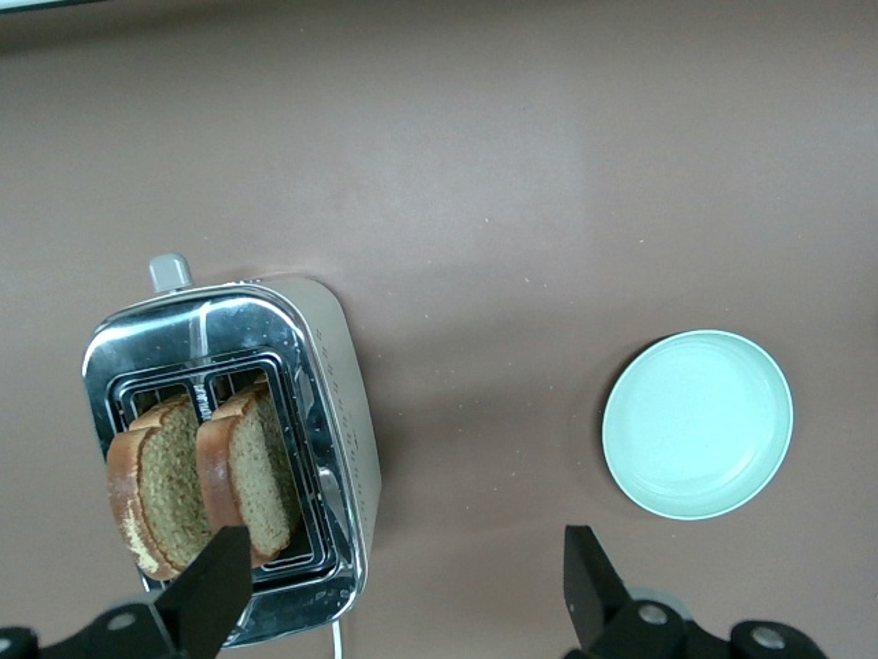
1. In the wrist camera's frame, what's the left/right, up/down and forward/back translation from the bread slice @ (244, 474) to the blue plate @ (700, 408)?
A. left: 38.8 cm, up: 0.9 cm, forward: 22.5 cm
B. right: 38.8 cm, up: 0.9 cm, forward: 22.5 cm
B
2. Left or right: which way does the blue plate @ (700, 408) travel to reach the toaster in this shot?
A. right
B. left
B
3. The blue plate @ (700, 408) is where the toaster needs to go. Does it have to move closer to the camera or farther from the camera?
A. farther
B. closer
A
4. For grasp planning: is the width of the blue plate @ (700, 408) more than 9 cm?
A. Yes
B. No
A
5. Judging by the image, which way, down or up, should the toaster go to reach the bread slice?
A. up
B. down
B
